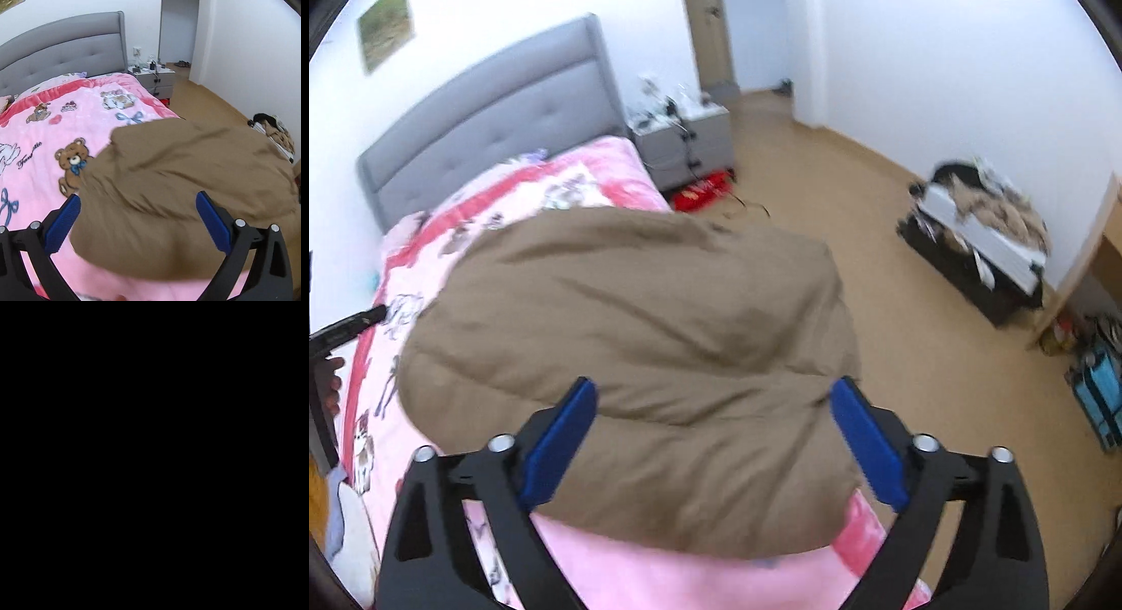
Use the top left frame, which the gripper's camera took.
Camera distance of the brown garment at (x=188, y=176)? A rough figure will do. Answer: ~173 millimeters
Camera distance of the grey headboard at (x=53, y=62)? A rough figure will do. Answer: ~868 millimeters
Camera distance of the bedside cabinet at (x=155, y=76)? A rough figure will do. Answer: ~1242 millimeters
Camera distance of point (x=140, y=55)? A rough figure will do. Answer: ~1362 millimeters
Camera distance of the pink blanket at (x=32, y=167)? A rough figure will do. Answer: ~400 millimeters
